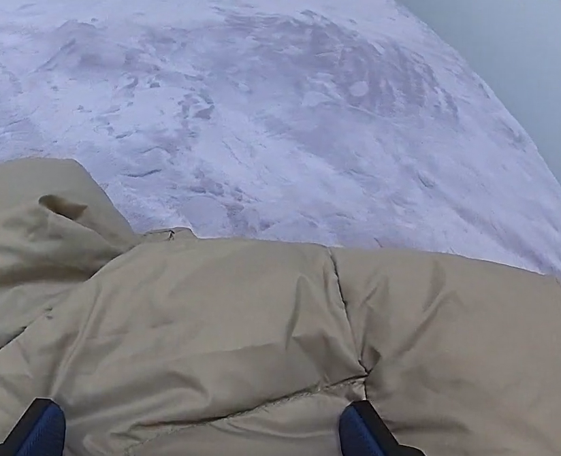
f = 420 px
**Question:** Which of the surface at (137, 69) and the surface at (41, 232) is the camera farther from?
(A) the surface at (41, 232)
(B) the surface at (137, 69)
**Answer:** B

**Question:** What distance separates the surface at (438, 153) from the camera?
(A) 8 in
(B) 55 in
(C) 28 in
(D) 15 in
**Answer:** D

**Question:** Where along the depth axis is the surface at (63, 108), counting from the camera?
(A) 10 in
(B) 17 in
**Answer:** A

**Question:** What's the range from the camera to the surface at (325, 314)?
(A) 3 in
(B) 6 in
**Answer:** B

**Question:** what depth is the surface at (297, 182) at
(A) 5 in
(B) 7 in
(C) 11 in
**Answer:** C

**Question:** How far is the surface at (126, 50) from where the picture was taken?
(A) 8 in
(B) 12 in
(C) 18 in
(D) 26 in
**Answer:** B

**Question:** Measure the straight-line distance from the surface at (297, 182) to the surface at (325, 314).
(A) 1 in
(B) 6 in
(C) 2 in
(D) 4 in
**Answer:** B

